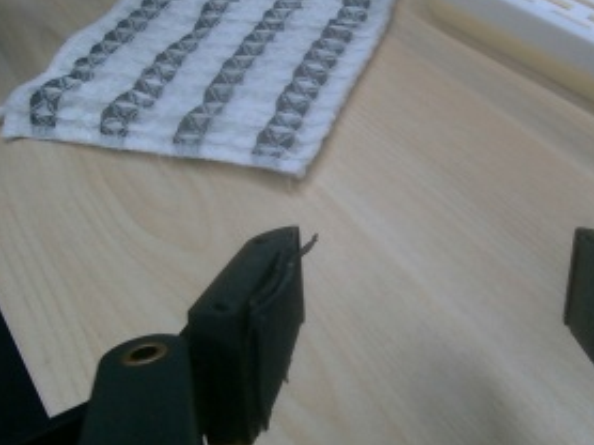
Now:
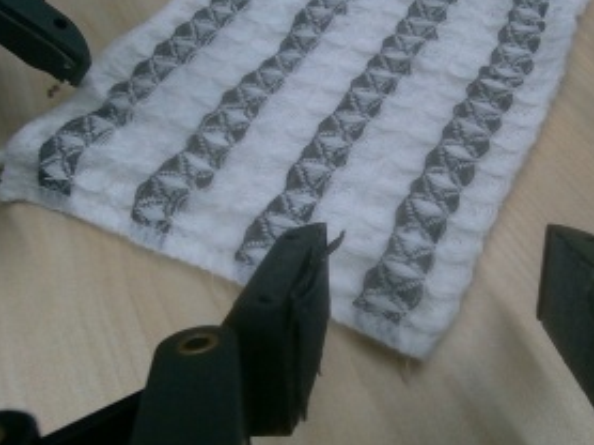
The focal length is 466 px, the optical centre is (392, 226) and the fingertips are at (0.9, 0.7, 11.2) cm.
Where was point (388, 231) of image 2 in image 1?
[272, 114]
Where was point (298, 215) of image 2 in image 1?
[212, 113]
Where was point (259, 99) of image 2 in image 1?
[181, 56]
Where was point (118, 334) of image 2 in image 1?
[99, 198]
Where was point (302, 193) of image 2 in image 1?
[215, 102]
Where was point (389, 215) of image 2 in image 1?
[272, 105]
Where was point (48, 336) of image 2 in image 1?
[52, 208]
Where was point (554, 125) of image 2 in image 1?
[383, 48]
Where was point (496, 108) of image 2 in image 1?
[342, 41]
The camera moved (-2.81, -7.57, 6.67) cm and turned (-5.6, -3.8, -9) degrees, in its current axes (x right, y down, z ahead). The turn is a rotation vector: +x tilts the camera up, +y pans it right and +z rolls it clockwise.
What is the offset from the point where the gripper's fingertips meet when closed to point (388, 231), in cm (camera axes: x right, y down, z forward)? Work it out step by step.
Match in image 1: (272, 114)
Lens distortion: small
Without the rotation = (272, 114) rotated by (5.6, 3.8, 9) degrees = (324, 51)
Shift in y = 51 - 231 = -180 px
Pixels from centre = 51 - 226 = -175 px
Depth = (focal length * move down - pixels from centre * move ahead) / shift = (466 * (-7.57) - (-175) * 6.67) / (-180) = (-3527.62 - (-1167.25)) / (-180) = -2360.37 / (-180) = 13.1 cm
Right of the camera = (x - centre x) * depth / focal length = (388 - 392) * 13.1 / 466 = -0.1 cm
Down from the camera = (y - centre y) * depth / focal length = (231 - 226) * 13.1 / 466 = 0.1 cm
From the fingertips = (right, down, depth) - fingertips = (-0.1, 0.1, 13.1) - (0.9, 0.7, 11.2) = (-1.0, -0.6, 1.9) cm
Between the fingers? no
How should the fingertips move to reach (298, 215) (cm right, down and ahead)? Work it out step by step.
Match in image 1: (212, 113)
Lens distortion: small
Without the rotation = (212, 113) rotated by (5.6, 3.8, 9) degrees = (265, 42)
Shift in y = 42 - 215 = -173 px
Pixels from centre = 42 - 226 = -184 px
Depth = (focal length * move down - pixels from centre * move ahead) / shift = (466 * (-7.57) - (-184) * 6.67) / (-173) = (-3527.62 - (-1227.28)) / (-173) = -2300.34 / (-173) = 13.3 cm
Right of the camera = (x - centre x) * depth / focal length = (298 - 392) * 13.3 / 466 = -2.7 cm
Down from the camera = (y - centre y) * depth / focal length = (215 - 226) * 13.3 / 466 = -0.3 cm
From the fingertips = (right, down, depth) - fingertips = (-2.7, -0.3, 13.3) - (0.9, 0.7, 11.2) = (-3.6, -1.0, 2.1) cm
Between the fingers? no
